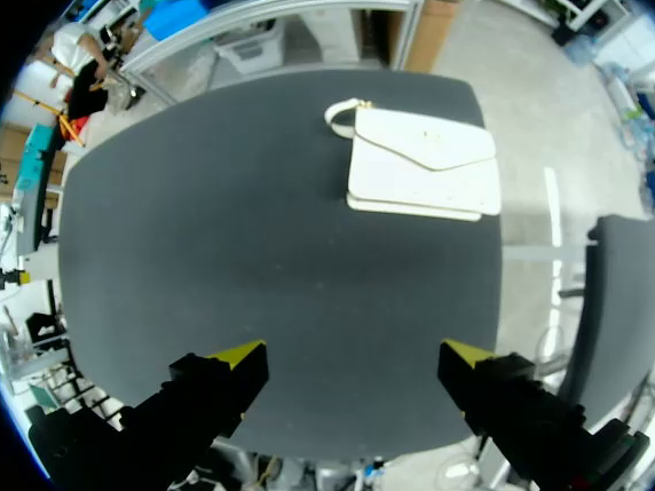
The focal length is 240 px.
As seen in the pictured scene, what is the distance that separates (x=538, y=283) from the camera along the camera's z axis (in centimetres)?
90.0

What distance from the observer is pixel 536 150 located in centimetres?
92.7

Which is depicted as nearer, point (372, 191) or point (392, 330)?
point (372, 191)

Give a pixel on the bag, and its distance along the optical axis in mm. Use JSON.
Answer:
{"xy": [424, 172], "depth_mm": 258}

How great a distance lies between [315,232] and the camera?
331 mm

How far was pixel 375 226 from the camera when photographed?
0.323 metres

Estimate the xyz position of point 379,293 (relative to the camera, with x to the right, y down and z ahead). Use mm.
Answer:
(70, 65, 319)

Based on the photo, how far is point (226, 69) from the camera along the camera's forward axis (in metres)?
1.081

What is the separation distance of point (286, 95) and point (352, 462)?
653mm

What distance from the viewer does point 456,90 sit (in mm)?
317

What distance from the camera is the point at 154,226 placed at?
1.187 ft

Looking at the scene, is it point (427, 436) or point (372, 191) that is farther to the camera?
point (427, 436)

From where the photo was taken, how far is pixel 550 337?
0.869 m

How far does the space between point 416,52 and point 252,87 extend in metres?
0.703

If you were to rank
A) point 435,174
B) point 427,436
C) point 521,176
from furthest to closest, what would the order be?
1. point 521,176
2. point 427,436
3. point 435,174

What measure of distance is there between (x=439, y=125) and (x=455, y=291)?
23.0 cm

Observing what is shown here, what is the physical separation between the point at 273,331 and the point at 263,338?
20 millimetres

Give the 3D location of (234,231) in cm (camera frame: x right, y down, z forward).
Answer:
(-13.9, -2.1, 34.3)
